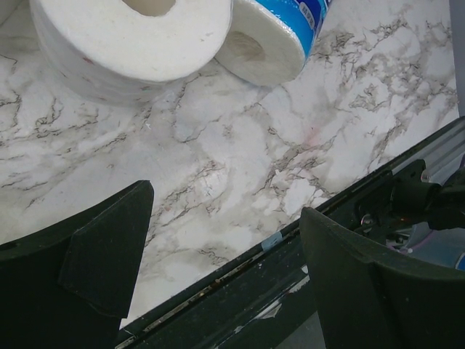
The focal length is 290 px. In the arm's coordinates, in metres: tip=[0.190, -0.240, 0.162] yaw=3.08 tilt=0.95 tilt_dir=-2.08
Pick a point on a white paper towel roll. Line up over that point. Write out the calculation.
White paper towel roll: at (113, 50)
Spot straight below the gripper: (148, 190)
Gap right in the picture ≈ -0.046 m
Gap up in the picture ≈ 0.086 m
Picture right, in the arm's axes = (cos(yaw), sin(yaw)) = (cos(3.08), sin(3.08)) = (-0.998, 0.062)
Picture up, in the arm's axes = (-sin(yaw), cos(yaw)) = (-0.062, -0.998)
Move = gap right × picture right + gap up × picture up = -0.046 × (-0.998, 0.062) + 0.086 × (-0.062, -0.998) = (0.041, -0.089) m
Target = tip + move = (0.190, -0.240) + (0.041, -0.089) = (0.231, -0.329) m
Length of the move = √(0.041² + (-0.089)²) = 0.098 m
Lined up already (within 0.02 m)? 0.098 ≥ 0.02, so no
